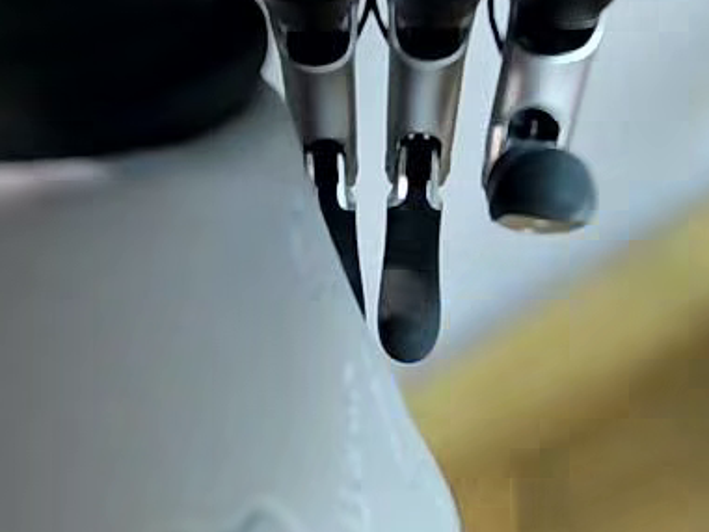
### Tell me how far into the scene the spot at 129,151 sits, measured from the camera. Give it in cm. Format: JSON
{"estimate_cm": 6}

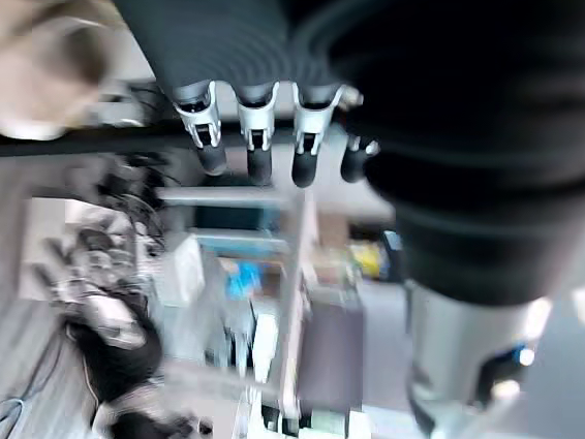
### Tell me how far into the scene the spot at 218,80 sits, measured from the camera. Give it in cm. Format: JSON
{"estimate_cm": 9}

